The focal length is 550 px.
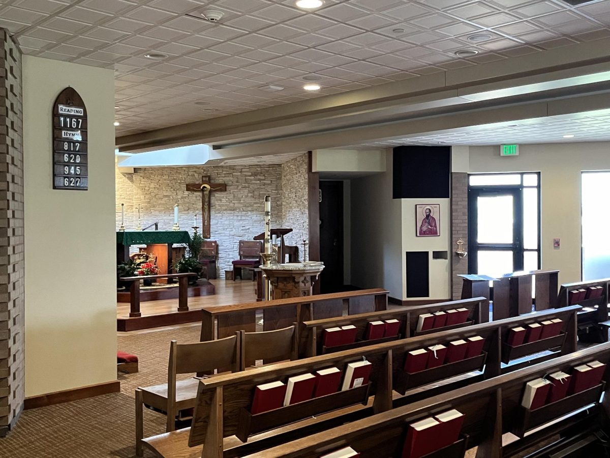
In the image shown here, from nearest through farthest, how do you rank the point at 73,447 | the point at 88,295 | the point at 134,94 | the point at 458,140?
the point at 73,447 < the point at 88,295 < the point at 134,94 < the point at 458,140

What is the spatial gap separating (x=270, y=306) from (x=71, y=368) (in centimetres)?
176

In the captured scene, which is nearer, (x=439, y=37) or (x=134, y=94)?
(x=439, y=37)

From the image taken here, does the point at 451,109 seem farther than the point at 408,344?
Yes

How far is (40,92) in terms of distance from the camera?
443 centimetres

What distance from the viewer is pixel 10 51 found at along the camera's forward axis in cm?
394

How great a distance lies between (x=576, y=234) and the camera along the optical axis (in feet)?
30.6

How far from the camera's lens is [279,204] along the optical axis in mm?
12859

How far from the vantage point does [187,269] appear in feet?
31.2

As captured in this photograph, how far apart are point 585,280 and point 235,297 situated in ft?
19.7

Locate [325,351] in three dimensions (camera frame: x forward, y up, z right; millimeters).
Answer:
(3617, -797, 131)

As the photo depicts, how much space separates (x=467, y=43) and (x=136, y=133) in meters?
6.04

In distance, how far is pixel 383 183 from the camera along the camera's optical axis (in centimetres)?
1042

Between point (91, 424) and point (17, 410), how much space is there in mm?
564

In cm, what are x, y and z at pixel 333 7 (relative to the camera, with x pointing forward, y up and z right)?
(356, 142, 18)

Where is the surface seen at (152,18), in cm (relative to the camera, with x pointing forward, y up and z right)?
(374, 142, -103)

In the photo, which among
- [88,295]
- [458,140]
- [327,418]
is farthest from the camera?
[458,140]

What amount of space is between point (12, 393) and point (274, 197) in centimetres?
930

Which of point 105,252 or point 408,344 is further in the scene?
point 105,252

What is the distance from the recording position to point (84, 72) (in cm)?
472

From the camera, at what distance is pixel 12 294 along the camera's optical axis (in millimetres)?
3941

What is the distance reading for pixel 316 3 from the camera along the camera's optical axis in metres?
3.49

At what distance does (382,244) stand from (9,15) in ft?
25.8
